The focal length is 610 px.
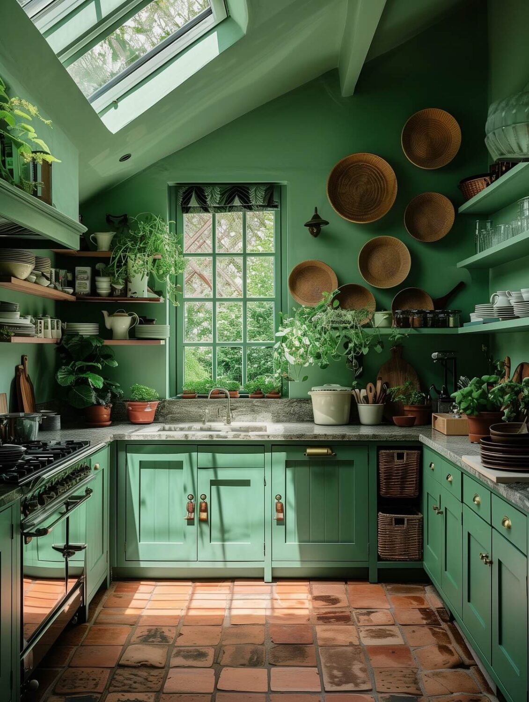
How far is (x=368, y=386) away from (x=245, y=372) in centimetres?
95

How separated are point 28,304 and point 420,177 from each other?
282cm

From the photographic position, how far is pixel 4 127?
8.35 ft

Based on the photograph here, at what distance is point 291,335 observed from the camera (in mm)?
4160

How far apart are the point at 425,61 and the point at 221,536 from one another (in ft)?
11.6

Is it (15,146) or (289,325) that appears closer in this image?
(15,146)

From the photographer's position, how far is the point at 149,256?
166 inches

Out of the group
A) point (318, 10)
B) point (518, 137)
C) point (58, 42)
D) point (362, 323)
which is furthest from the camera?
point (362, 323)

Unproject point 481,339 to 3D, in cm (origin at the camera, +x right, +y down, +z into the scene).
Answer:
(154, -9, 435)

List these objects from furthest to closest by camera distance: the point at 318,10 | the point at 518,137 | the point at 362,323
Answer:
1. the point at 362,323
2. the point at 318,10
3. the point at 518,137

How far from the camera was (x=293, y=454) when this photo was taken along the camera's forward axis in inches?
145

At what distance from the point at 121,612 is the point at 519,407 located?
2282 millimetres

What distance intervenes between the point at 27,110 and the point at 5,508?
70.0 inches

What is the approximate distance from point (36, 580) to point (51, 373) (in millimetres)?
2159

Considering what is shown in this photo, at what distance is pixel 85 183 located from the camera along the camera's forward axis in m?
4.07

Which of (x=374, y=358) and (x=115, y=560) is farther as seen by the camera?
(x=374, y=358)

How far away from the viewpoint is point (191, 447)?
370 centimetres

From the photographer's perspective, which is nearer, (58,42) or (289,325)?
(58,42)

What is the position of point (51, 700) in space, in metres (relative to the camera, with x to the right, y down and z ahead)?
(-0.84, 1.38, 2.41)

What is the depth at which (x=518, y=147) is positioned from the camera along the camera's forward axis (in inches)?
93.7

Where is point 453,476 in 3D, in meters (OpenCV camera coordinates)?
(0.91, 0.60, 2.94)

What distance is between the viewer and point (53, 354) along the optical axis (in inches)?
169

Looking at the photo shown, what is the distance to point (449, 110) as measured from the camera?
171 inches
